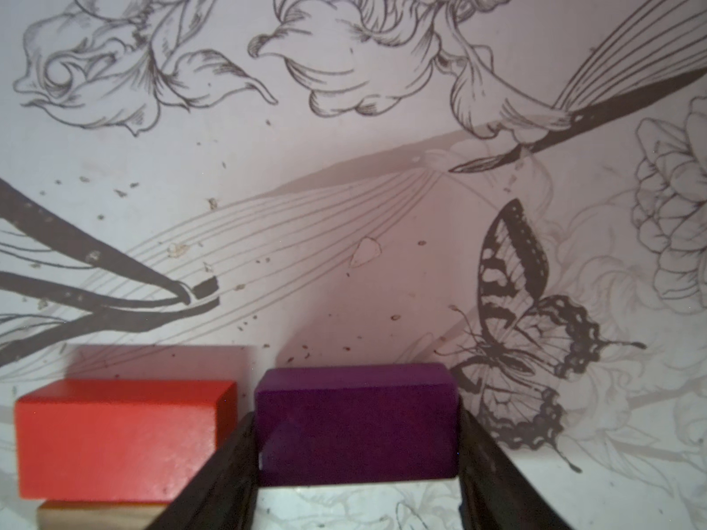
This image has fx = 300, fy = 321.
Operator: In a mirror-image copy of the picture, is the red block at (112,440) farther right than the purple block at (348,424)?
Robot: yes
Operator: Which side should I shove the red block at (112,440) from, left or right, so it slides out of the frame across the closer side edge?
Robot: right
